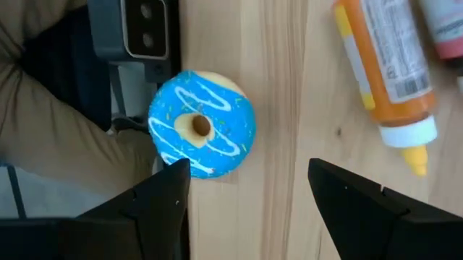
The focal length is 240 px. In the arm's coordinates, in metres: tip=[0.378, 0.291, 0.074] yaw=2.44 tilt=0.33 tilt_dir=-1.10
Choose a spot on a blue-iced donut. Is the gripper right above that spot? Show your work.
Blue-iced donut: at (201, 120)
Going straight down, the gripper lands at: (275, 128)
Error right in the image ≈ -0.055 m
Error up in the image ≈ 0.007 m
Image right, in the arm's axes = (cos(yaw), sin(yaw)) = (cos(2.44), sin(2.44)) = (-0.764, 0.645)
Image up, in the arm's axes = (-sin(yaw), cos(yaw)) = (-0.645, -0.764)
Move = error right · image right + error up · image up = -0.055 · (-0.764, 0.645) + 0.007 · (-0.645, -0.764) = (0.038, -0.041) m
Target = tip + move = (0.378, 0.291) + (0.038, -0.041) = (0.416, 0.250) m
Distance to move = √(0.038² + (-0.041)²) = 0.056 m
Lined up (within 0.02 m)? 0.056 ≥ 0.02, so no
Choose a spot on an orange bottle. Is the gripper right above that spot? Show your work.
Orange bottle: at (375, 22)
Going straight down, the gripper lands at: (275, 128)
Error right in the image ≈ 0.055 m
Error up in the image ≈ 0.070 m
Image right, in the arm's axes = (cos(yaw), sin(yaw)) = (cos(2.44), sin(2.44)) = (-0.764, 0.645)
Image up, in the arm's axes = (-sin(yaw), cos(yaw)) = (-0.645, -0.764)
Move = error right · image right + error up · image up = 0.055 · (-0.764, 0.645) + 0.070 · (-0.645, -0.764) = (-0.087, -0.018) m
Target = tip + move = (0.378, 0.291) + (-0.087, -0.018) = (0.291, 0.273) m
Distance to move = √((-0.087)² + (-0.018)²) = 0.089 m
Lined up (within 0.02 m)? 0.089 ≥ 0.02, so no
